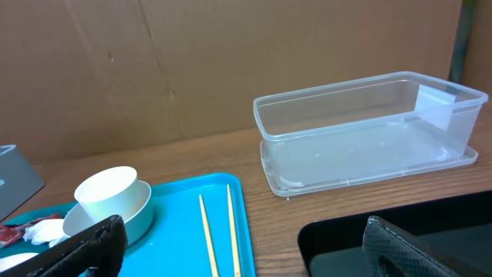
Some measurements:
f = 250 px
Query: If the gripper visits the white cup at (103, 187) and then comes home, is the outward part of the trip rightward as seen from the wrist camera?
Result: no
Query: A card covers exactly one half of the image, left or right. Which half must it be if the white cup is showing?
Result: right
